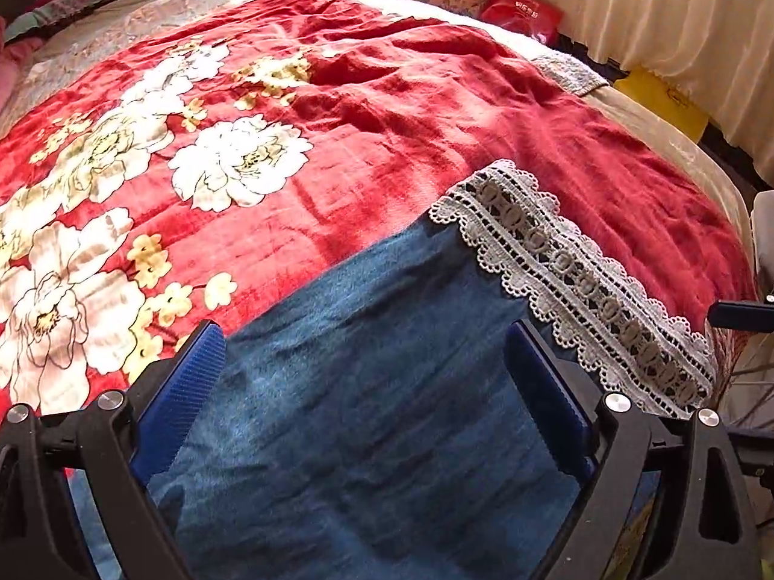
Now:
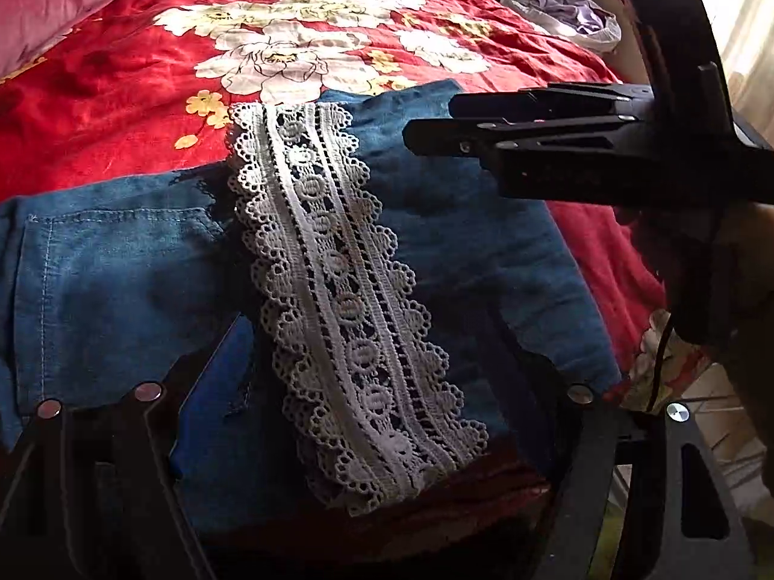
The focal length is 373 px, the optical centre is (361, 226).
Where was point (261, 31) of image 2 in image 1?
[28, 262]
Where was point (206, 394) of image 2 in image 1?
on the gripper
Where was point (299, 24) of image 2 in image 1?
[59, 226]
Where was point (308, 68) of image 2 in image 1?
[69, 334]
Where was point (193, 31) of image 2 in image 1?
out of view
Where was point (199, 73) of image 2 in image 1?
out of view
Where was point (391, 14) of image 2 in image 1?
[168, 122]
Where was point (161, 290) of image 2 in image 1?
out of view
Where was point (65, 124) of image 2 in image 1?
out of view
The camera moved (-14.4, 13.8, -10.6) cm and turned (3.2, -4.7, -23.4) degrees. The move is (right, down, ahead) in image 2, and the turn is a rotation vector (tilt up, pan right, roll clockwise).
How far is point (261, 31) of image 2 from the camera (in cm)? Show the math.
In image 1: (28, 262)
Lens distortion: too large to triangulate
Estimated depth ~ 34.2 cm
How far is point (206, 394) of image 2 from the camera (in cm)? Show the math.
In image 1: it moves with the camera, so can't triangulate
Estimated depth ~ 7.8 cm
